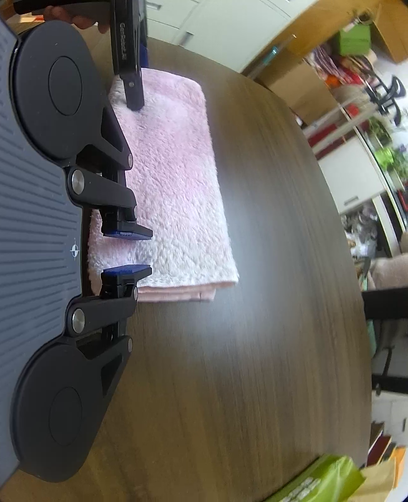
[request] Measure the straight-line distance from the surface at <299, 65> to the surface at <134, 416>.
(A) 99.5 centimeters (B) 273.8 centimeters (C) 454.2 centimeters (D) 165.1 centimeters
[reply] D
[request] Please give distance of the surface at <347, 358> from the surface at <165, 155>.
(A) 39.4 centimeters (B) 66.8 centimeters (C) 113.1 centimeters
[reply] A
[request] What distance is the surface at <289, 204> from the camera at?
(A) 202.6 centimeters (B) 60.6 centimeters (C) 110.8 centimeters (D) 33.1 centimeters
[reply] D
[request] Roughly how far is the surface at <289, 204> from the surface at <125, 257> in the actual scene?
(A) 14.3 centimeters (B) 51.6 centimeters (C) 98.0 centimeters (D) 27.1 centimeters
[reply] D
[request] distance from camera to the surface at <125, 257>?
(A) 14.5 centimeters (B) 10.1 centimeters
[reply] A
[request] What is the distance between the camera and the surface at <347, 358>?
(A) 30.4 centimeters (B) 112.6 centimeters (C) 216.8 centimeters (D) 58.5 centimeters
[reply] A
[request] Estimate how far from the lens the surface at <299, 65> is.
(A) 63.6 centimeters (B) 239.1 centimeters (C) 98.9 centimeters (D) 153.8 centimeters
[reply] C
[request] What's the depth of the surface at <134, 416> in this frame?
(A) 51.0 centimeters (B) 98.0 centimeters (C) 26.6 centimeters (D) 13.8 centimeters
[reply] D
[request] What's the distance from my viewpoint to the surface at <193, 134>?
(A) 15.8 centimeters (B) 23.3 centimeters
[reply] B
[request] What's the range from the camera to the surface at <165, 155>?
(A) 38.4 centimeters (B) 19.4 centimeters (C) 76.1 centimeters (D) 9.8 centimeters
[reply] B
